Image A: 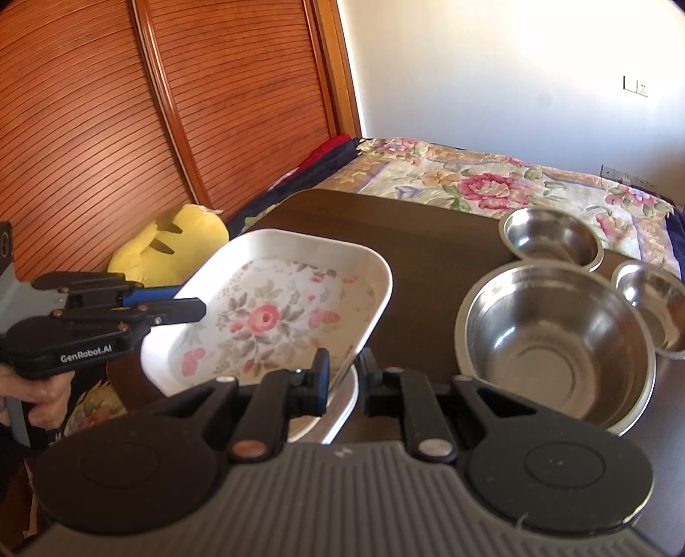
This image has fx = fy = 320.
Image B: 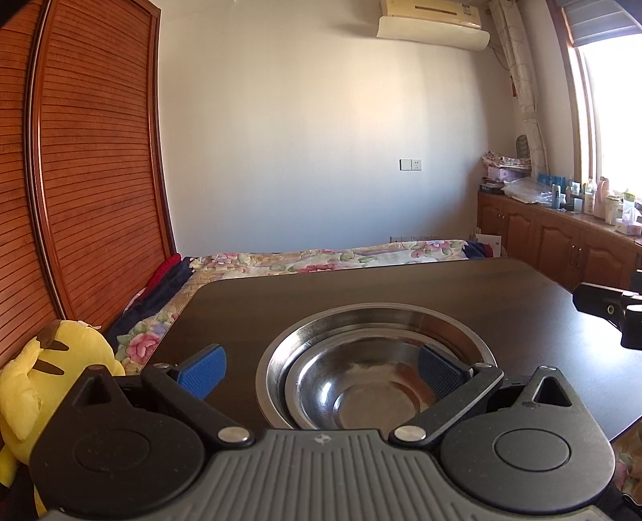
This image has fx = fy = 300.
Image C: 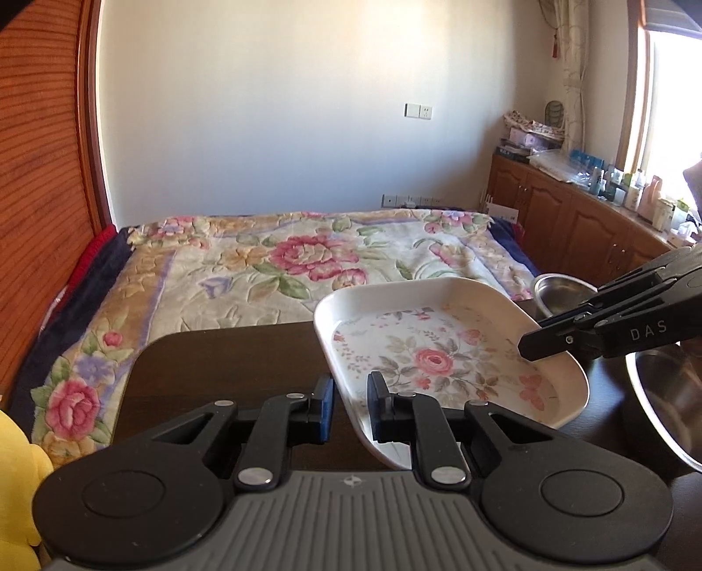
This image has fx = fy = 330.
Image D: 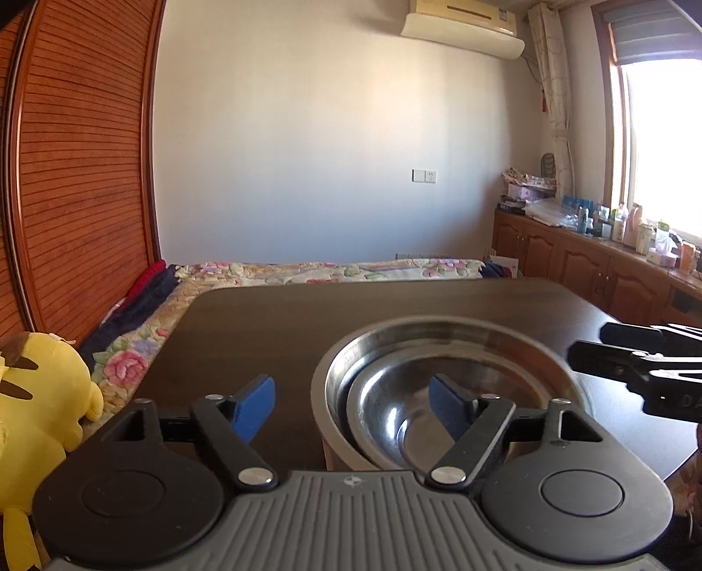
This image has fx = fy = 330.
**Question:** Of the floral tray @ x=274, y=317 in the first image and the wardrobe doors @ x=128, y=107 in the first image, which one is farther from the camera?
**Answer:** The wardrobe doors

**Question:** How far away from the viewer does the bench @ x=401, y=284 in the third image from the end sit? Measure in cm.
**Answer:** 47.2 cm

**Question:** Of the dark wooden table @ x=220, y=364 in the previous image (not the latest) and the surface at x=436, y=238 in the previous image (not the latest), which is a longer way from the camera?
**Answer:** The surface at x=436, y=238 in the previous image (not the latest)

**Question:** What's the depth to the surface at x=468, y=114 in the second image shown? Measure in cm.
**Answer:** 181.7 cm

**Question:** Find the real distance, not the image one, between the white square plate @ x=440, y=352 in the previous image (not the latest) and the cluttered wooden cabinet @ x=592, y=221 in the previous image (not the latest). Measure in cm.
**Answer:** 148.2 cm

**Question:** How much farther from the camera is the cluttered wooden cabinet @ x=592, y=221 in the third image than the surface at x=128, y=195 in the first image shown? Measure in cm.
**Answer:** 48.0 cm

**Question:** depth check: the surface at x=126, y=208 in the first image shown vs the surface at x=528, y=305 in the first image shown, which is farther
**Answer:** The surface at x=126, y=208 in the first image shown

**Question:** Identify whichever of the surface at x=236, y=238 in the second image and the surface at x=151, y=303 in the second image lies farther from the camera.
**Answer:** The surface at x=236, y=238 in the second image

